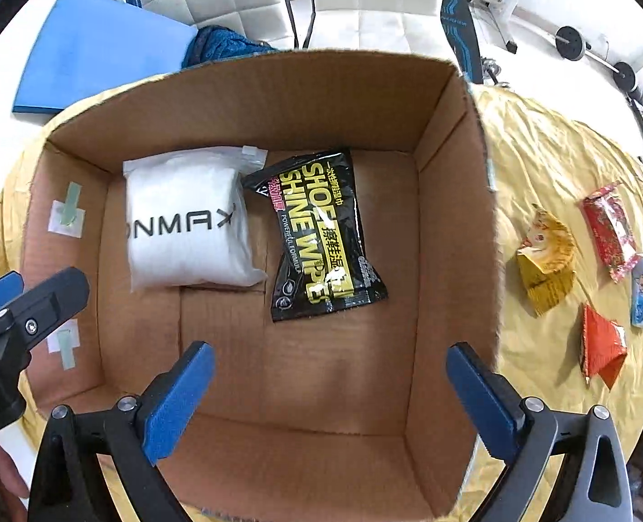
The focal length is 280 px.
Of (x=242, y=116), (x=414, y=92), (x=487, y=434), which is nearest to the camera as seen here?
(x=487, y=434)

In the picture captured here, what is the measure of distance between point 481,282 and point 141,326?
0.28 m

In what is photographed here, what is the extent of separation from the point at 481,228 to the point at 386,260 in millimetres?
102

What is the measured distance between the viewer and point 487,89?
21.8 centimetres

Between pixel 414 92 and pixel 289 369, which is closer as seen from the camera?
pixel 414 92

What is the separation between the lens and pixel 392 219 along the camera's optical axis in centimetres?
21.8

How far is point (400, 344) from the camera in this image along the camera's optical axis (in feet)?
0.69

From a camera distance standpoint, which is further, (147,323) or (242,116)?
(147,323)

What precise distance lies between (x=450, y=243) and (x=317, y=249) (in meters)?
0.09

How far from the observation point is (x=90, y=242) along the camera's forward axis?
0.23m

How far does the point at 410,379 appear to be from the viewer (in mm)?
207

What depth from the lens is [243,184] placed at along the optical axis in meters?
0.20

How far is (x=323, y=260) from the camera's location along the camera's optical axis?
205mm

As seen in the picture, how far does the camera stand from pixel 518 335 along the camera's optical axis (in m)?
0.21

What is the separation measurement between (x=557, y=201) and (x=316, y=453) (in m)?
0.33

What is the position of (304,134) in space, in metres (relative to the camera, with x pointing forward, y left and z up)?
(0.209, 0.014, 0.101)

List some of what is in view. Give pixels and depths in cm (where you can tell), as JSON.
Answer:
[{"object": "white zip bag marked ONMAX", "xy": [187, 224], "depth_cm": 18.7}, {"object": "yellow cloth", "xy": [536, 160], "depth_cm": 21.3}, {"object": "open cardboard box", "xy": [459, 237], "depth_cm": 14.4}, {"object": "orange packet", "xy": [601, 348]}, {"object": "yellow packet", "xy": [547, 260]}, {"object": "red packet", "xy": [611, 228]}]

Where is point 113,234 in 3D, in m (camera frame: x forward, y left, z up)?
(0.241, 0.225, 0.030)
